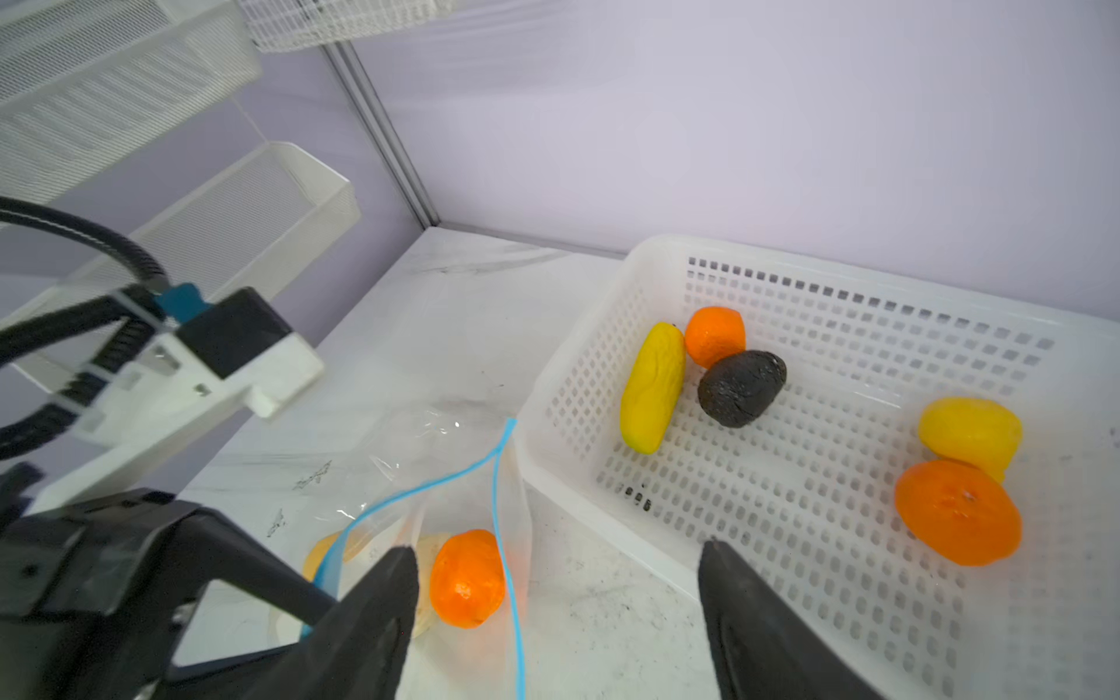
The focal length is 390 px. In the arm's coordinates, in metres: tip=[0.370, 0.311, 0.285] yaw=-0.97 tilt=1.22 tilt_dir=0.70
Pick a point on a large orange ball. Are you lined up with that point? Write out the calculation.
Large orange ball: pixel (957, 512)
Going straight down, the gripper lands at: (646, 669)
Gap right in the picture ≈ 0.214 m
Gap up in the picture ≈ 0.064 m
Picture right, in the arm's axes = (cos(yaw), sin(yaw)) = (cos(-0.97), sin(-0.97)) = (0.565, -0.825)
Picture up, in the arm's axes = (-sin(yaw), cos(yaw)) = (0.825, 0.565)
Move = gap right × picture right + gap up × picture up = 0.214 × (0.565, -0.825) + 0.064 × (0.825, 0.565) = (0.174, -0.140) m
Target = tip + move = (0.370, 0.311) + (0.174, -0.140) = (0.544, 0.171) m
Length of the move = √(0.174² + (-0.140)²) = 0.223 m
Lined up (within 0.02 m)? 0.223 ≥ 0.02, so no
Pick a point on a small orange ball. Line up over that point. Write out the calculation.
Small orange ball: pixel (715, 336)
Going straight down, the gripper lands at: (646, 669)
Gap right in the picture ≈ 0.107 m
Gap up in the picture ≈ 0.223 m
Picture right, in the arm's axes = (cos(yaw), sin(yaw)) = (cos(-0.97), sin(-0.97)) = (0.565, -0.825)
Picture up, in the arm's axes = (-sin(yaw), cos(yaw)) = (0.825, 0.565)
Move = gap right × picture right + gap up × picture up = 0.107 × (0.565, -0.825) + 0.223 × (0.825, 0.565) = (0.244, 0.038) m
Target = tip + move = (0.370, 0.311) + (0.244, 0.038) = (0.614, 0.349) m
Length of the move = √(0.244² + 0.038²) = 0.247 m
Lined up before moving (within 0.02 m)? 0.247 ≥ 0.02, so no
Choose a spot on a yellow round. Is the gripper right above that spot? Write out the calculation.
Yellow round: pixel (970, 433)
Going straight down, the gripper lands at: (646, 669)
Gap right in the picture ≈ 0.248 m
Gap up in the picture ≈ 0.110 m
Picture right, in the arm's axes = (cos(yaw), sin(yaw)) = (cos(-0.97), sin(-0.97)) = (0.565, -0.825)
Picture up, in the arm's axes = (-sin(yaw), cos(yaw)) = (0.825, 0.565)
Move = gap right × picture right + gap up × picture up = 0.248 × (0.565, -0.825) + 0.110 × (0.825, 0.565) = (0.231, -0.142) m
Target = tip + move = (0.370, 0.311) + (0.231, -0.142) = (0.601, 0.169) m
Length of the move = √(0.231² + (-0.142)²) = 0.271 m
Lined up (within 0.02 m)? 0.271 ≥ 0.02, so no
